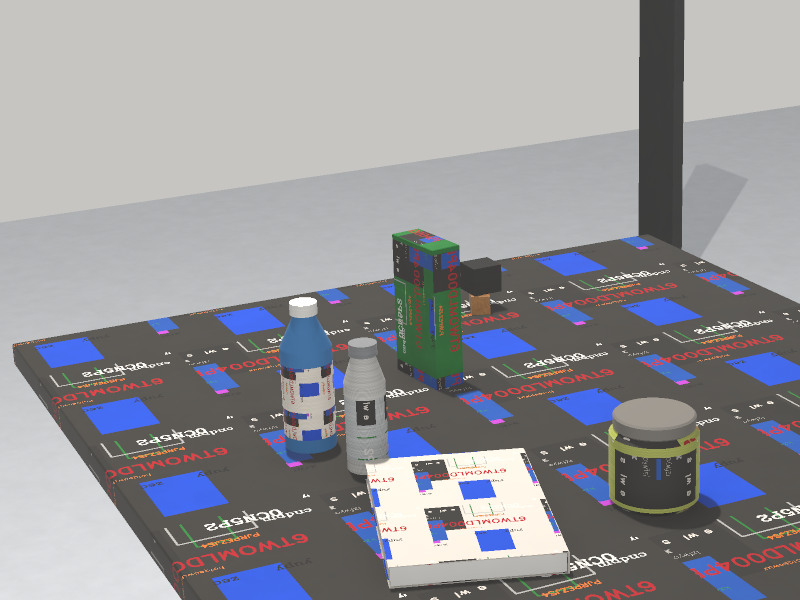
the camera and the box seen at (x=428, y=308) more than 1.4 m apart?
A. No
B. Yes
B
Does the gap between the lens and the block seen at (x=480, y=276) exceed 4.3 m?
A. Yes
B. No
B
what is distance of the jar seen at (x=654, y=456) to the camera
A. 1.70 m
B. 1.01 m
A
